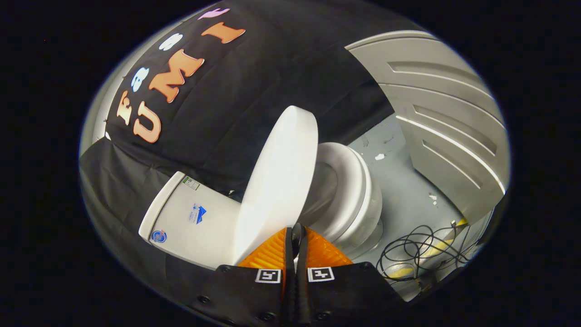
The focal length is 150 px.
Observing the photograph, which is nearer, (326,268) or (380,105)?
(326,268)

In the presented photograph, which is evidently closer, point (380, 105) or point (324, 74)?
point (324, 74)

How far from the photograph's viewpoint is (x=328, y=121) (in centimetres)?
96.4

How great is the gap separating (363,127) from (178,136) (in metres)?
1.421

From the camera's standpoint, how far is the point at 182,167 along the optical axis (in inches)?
40.90

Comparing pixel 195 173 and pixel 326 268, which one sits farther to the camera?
pixel 195 173

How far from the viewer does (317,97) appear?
0.849m

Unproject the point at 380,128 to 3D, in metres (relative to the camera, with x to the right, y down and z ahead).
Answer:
(0.600, -0.332, 0.891)

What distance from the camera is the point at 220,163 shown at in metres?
1.077

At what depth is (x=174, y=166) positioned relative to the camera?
1.007 meters

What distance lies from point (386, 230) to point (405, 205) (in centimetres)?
13.7

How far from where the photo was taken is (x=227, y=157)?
3.439ft

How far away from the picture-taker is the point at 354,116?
3.133ft

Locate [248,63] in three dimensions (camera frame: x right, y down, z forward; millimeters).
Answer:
(-279, -735, 643)

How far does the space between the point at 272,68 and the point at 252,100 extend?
266 mm

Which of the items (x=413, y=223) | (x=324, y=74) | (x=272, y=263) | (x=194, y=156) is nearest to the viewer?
(x=272, y=263)

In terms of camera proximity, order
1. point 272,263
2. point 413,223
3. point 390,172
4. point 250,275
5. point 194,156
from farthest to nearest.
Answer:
point 194,156 → point 390,172 → point 413,223 → point 272,263 → point 250,275

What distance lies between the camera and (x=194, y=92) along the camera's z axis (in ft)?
2.233

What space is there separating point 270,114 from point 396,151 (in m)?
0.798

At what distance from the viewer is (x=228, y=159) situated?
106.1 centimetres

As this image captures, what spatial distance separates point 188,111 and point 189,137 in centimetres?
23.7

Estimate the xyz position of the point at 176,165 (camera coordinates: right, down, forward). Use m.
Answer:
(-1.037, -0.047, 1.002)

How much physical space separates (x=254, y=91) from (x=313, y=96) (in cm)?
37.6
